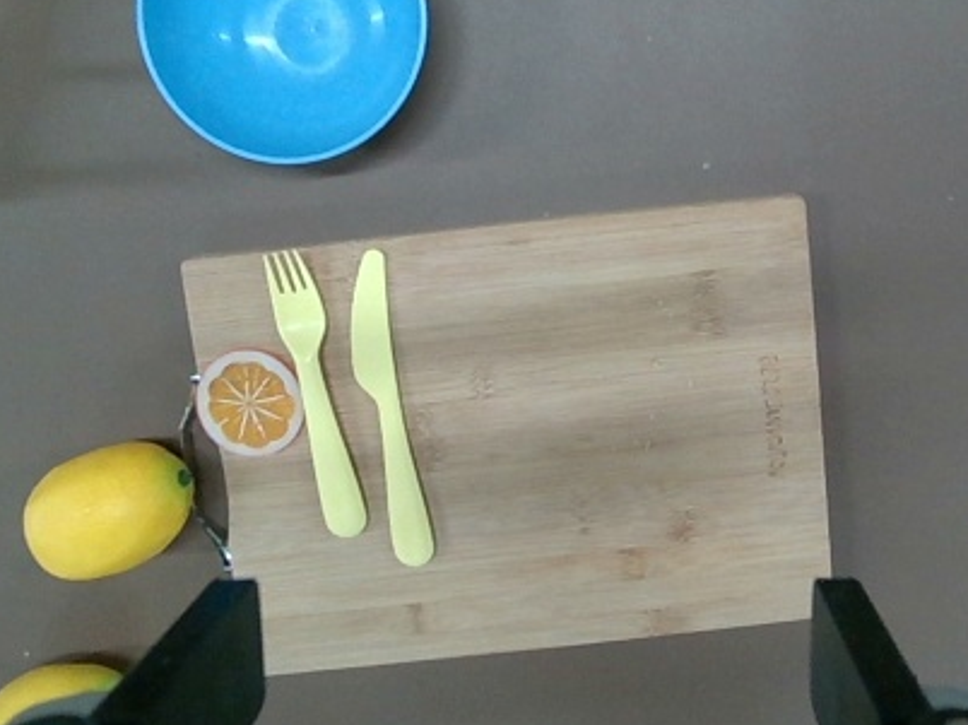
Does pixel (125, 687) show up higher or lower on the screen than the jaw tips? Lower.
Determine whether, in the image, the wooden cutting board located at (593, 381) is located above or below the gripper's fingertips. Above.
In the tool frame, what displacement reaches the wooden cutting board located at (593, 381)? Right 0.8 centimetres / down 3.9 centimetres / forward 33.2 centimetres.
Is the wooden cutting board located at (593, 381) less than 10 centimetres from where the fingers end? No.
